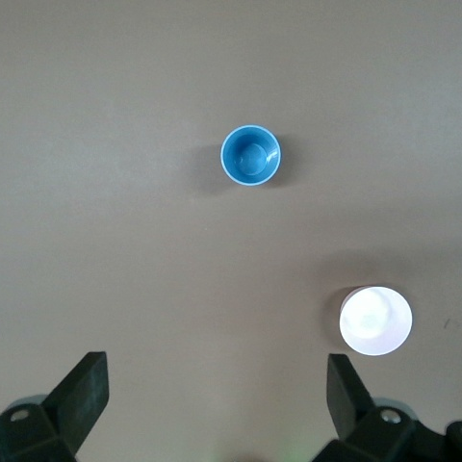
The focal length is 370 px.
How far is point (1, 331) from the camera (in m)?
0.67
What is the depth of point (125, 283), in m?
0.65
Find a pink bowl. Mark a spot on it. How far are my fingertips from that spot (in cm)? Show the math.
Where the fingertips would meet: at (217, 376), depth: about 16.4 cm
Pink bowl: at (376, 320), depth: about 64.0 cm
Forward = object depth - fingertip depth = 64.0 - 16.4 = 47.6 cm
Right of the fingertips: about 24.4 cm
Down from the fingertips: about 8.4 cm
Distance = sqrt(forward^2 + right^2 + down^2) = sqrt(47.6^2 + 24.4^2 + 8.4^2) = 54.1 cm
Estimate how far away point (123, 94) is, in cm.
60.6
